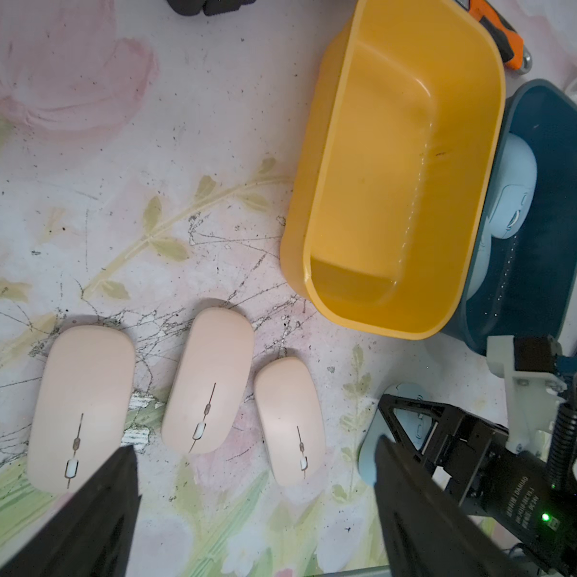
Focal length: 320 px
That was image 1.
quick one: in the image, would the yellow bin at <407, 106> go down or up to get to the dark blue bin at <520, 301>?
down
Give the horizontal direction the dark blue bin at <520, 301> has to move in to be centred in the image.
left
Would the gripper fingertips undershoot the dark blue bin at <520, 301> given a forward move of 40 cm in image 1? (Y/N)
N
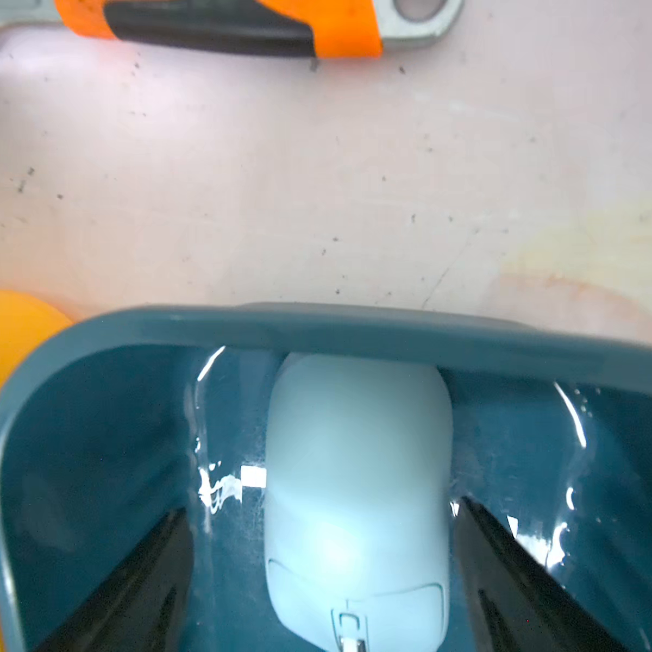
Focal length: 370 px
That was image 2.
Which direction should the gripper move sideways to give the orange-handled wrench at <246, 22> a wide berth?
right
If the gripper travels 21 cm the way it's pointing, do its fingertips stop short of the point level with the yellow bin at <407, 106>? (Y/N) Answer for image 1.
Y
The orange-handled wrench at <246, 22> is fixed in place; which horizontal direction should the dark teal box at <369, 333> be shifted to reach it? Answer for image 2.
left
